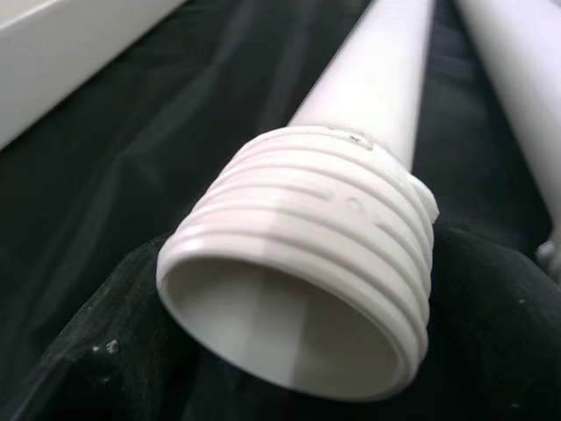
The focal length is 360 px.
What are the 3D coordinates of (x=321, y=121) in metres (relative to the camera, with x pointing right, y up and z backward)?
(0.010, 0.020, -0.085)

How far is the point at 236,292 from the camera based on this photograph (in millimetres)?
75

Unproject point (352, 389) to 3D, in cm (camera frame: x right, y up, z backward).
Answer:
(1.4, -3.6, -6.8)

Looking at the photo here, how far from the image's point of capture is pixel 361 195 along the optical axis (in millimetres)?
62

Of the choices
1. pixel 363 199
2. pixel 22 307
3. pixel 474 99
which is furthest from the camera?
pixel 474 99

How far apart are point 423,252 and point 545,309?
2.1 centimetres

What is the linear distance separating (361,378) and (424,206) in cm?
3.6

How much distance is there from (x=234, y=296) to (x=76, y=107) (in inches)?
4.88

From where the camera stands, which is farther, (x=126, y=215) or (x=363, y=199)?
(x=126, y=215)

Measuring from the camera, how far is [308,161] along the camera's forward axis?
0.07 m

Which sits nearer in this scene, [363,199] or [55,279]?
[363,199]

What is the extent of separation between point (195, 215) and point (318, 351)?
37 mm

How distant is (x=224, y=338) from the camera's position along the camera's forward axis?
74 millimetres

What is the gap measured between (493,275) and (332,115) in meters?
0.05

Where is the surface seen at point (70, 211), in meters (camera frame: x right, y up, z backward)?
(-0.067, -0.002, -0.114)

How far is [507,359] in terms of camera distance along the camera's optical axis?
0.194 ft

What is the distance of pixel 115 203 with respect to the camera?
4.52 inches

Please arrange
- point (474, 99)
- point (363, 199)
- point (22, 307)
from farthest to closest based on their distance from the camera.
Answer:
point (474, 99) → point (22, 307) → point (363, 199)

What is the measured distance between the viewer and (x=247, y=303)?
0.08 metres

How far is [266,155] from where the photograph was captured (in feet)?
0.23

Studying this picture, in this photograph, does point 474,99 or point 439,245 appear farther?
point 474,99

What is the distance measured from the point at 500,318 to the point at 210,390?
0.06 metres

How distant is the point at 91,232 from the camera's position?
0.355 ft
